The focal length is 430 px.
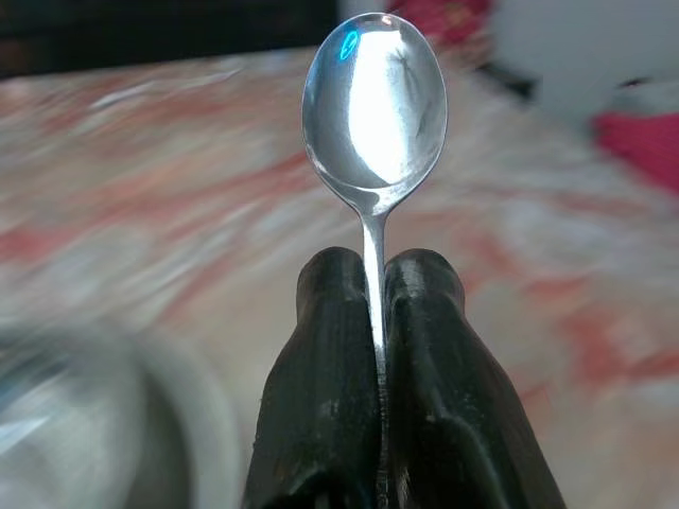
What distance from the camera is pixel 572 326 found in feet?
0.739

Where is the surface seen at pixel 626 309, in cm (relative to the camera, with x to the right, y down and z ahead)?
(15.7, 3.2, 23.1)

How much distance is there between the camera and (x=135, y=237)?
0.318 meters

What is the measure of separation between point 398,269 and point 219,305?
184mm

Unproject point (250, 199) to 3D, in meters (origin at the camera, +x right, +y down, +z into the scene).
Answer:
(-0.070, -0.041, 0.347)

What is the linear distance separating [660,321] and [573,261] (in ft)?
0.186

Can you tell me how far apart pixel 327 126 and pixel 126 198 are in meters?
0.302

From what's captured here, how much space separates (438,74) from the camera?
0.117 metres

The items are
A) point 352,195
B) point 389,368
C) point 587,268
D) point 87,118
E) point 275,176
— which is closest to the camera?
point 389,368

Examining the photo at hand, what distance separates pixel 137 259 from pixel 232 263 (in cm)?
7.0

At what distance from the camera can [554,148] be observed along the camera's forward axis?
0.383m

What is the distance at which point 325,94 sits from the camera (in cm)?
11.9

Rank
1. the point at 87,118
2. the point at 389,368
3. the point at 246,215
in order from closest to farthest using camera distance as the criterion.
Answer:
the point at 389,368 → the point at 246,215 → the point at 87,118

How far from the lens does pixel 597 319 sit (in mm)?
227

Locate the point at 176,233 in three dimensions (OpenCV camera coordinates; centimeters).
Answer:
(-11.9, -1.3, 31.8)

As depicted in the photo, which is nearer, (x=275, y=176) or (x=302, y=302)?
(x=302, y=302)

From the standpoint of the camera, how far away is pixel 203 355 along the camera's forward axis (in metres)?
0.224

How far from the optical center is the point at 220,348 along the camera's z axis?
22.8 centimetres

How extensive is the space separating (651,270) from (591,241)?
3.8cm

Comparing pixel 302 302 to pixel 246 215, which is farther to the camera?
pixel 246 215

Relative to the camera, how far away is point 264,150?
0.419m

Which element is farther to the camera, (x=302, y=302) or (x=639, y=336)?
(x=639, y=336)

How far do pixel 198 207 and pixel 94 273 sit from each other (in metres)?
0.091
